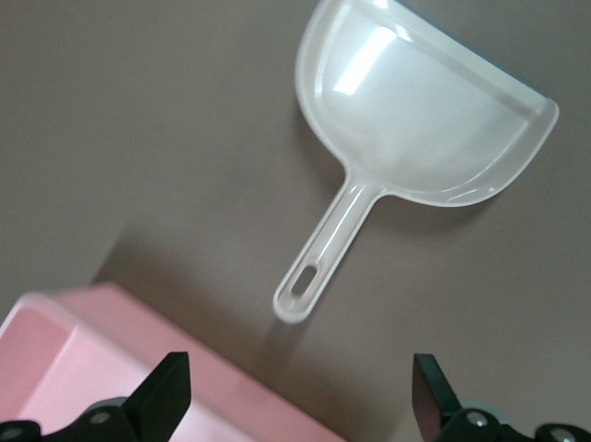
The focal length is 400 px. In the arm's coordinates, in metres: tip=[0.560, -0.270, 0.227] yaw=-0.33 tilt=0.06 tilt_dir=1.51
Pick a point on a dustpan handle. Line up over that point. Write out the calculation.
Dustpan handle: at (305, 280)
Going straight down, the gripper lands at: (319, 291)
Error right in the image ~ -0.013 m
Error up in the image ~ 0.007 m
Image right, in the arm's axes = (cos(yaw), sin(yaw)) = (cos(-0.33), sin(-0.33)) = (0.946, -0.324)
Image up, in the arm's axes = (-sin(yaw), cos(yaw)) = (0.324, 0.946)
Move = error right * image right + error up * image up = -0.013 * (0.946, -0.324) + 0.007 * (0.324, 0.946) = (-0.010, 0.011) m
New position = tip + move = (0.560, -0.270) + (-0.010, 0.011) = (0.550, -0.259) m
Distance to move = sqrt((-0.010)**2 + 0.011**2) = 0.015 m
Lined up before moving (within 0.02 m)? 0.015 < 0.02, so yes
